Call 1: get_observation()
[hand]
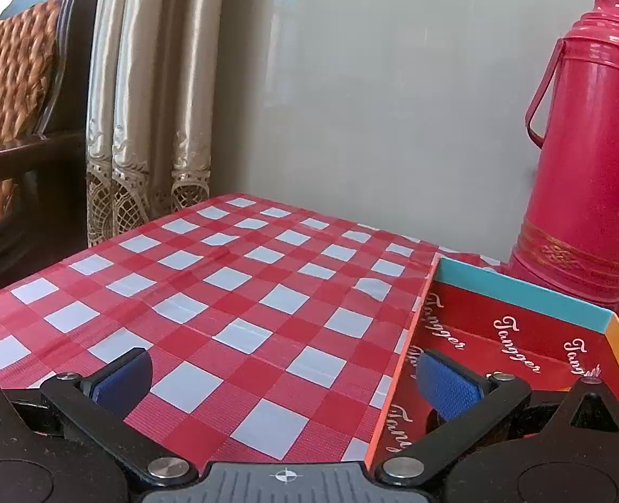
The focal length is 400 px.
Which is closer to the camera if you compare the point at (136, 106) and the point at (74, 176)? the point at (136, 106)
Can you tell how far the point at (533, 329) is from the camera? 29.0 centimetres
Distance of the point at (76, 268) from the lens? 31.6 centimetres
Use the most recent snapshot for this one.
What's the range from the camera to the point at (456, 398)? 10.9 centimetres
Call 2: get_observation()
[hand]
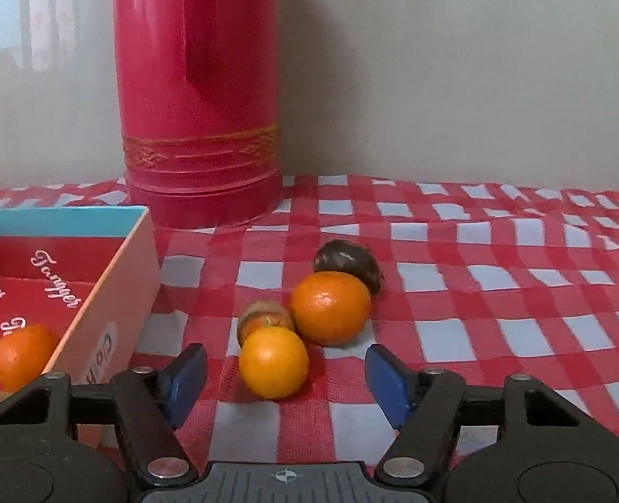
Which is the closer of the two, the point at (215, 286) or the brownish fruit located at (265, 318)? the brownish fruit located at (265, 318)
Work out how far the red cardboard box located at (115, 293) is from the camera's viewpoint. 17.3 centimetres
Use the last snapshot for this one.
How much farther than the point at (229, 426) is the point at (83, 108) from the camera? 24.9 centimetres
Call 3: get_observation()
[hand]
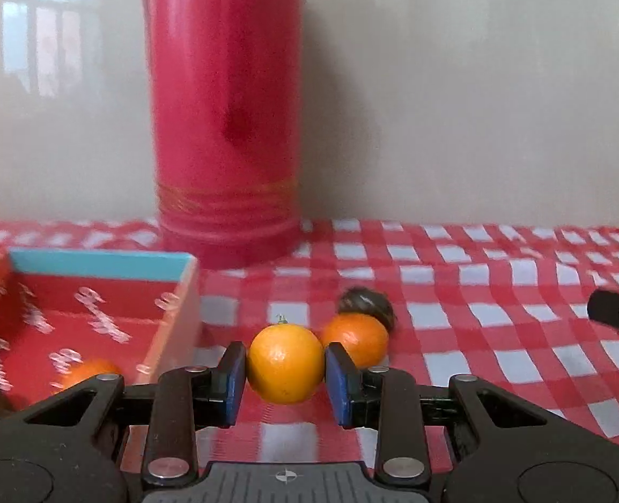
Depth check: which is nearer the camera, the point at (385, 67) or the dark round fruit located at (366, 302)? the dark round fruit located at (366, 302)
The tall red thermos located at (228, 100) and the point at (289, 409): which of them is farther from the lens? the tall red thermos located at (228, 100)
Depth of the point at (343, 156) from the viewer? 48.0 centimetres
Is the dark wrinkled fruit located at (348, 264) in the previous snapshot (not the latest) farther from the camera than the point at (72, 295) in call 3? no
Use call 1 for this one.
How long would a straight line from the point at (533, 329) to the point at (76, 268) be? 39.8 centimetres
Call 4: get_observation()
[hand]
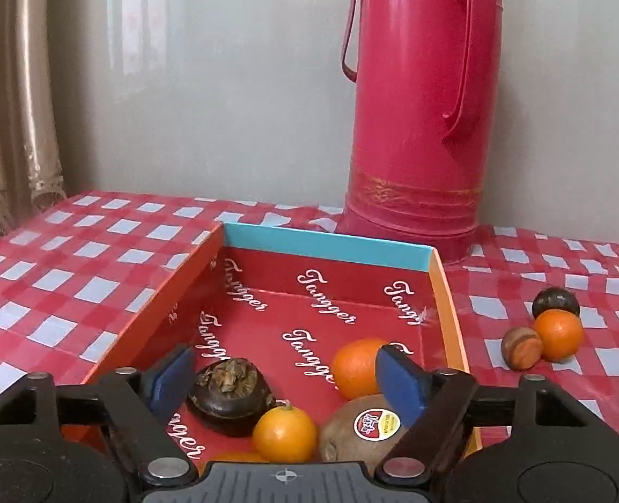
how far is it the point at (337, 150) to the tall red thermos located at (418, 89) 20.2 centimetres
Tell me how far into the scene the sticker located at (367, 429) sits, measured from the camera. 15.8 centimetres
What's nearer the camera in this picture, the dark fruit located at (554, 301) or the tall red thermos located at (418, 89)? the dark fruit
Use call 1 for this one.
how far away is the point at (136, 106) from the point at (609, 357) 61.7 centimetres
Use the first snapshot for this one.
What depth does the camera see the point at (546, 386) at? 25.5 centimetres
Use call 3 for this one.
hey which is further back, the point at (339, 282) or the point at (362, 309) the point at (339, 282)
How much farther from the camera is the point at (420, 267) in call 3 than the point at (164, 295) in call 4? 13.2 centimetres
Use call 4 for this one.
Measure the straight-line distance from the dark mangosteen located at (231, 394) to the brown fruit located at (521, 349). 19.3 centimetres
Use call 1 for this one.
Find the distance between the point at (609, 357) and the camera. 24.1 centimetres
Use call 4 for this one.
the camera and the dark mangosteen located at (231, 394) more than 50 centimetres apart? no
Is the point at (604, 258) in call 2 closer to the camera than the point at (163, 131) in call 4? yes
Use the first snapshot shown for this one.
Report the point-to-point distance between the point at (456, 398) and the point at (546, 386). 20.8 centimetres
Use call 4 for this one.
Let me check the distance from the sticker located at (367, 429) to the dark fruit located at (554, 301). 21.2 centimetres
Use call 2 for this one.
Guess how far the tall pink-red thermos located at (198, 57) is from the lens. 24.6 centimetres
